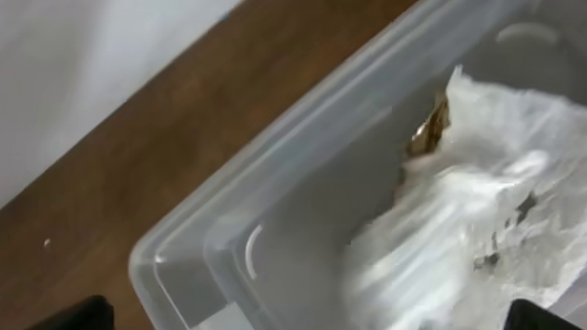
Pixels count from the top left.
Is the blurred white napkin near column 502, row 238 more than 12 centimetres from where the picture was taken? Reply YES or NO.
YES

Is the point near column 428, row 130 less than 20 centimetres away from where the picture was taken? Reply YES or NO.
NO

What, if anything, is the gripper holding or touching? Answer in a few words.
Unclear; possibly the crumpled white material

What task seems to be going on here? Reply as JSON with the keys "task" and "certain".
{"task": "picking up or placing crumpled white material in a plastic bin", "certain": false}

how far away is pixel column 457, row 9 from the camera in this shot
Reply in plain English.
Judging by eye, pixel column 457, row 9 is 30.0 centimetres from the camera.

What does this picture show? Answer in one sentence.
A blurry close-up looks down at a grey or translucent plastic bin on a brown surface, with a crumpled white sheet of thin material and a small shiny brown or gold piece inside it.

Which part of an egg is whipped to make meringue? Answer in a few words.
The egg white

Determine whether pixel column 38, row 35 is positioned farther from the camera than pixel column 45, row 136. Reply YES or NO.
NO

